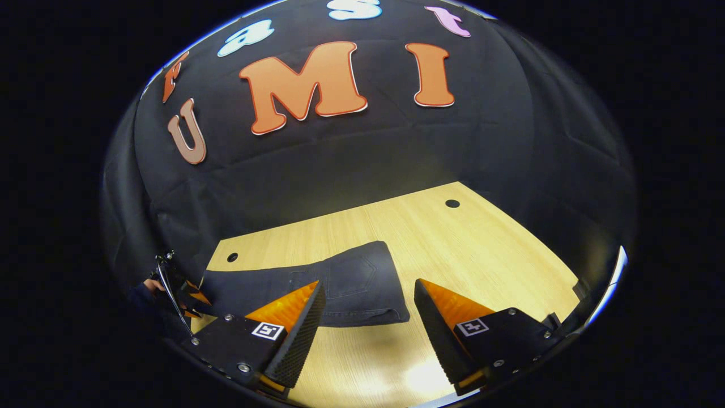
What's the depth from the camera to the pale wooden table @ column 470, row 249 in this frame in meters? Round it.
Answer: 0.40
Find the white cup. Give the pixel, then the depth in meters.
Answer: Not in this picture.
